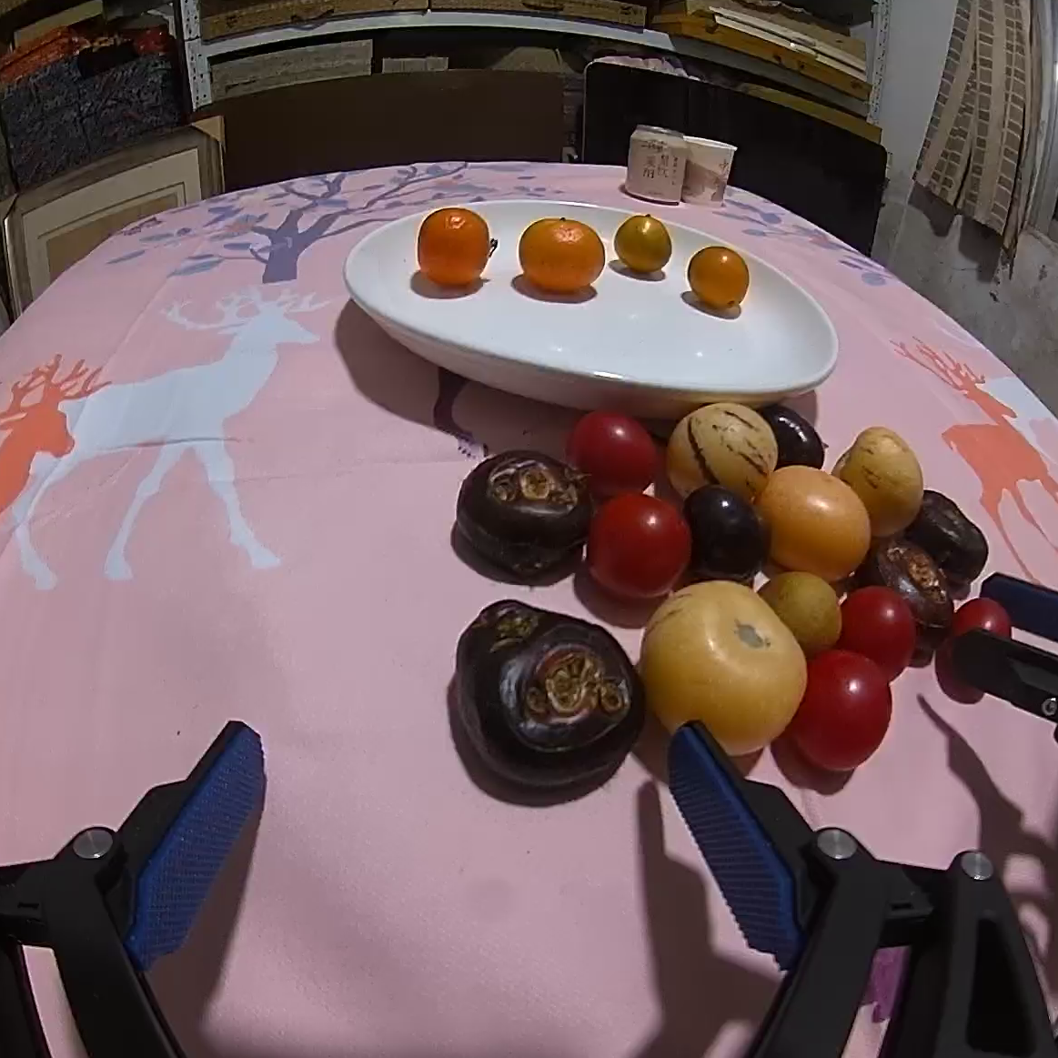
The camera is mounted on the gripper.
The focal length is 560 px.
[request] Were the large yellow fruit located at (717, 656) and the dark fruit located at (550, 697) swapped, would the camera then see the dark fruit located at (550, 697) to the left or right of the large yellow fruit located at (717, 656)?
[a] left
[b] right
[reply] [b] right
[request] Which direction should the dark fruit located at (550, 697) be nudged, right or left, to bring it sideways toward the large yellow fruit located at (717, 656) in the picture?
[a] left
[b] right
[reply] [b] right
